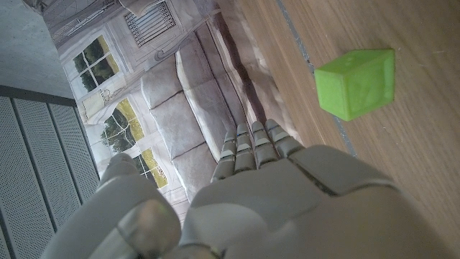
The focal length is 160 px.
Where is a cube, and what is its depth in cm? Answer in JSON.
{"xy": [355, 78], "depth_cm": 17.1}
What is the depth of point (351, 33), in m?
0.202
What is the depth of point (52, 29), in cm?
74.7
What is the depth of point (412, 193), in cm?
21.0
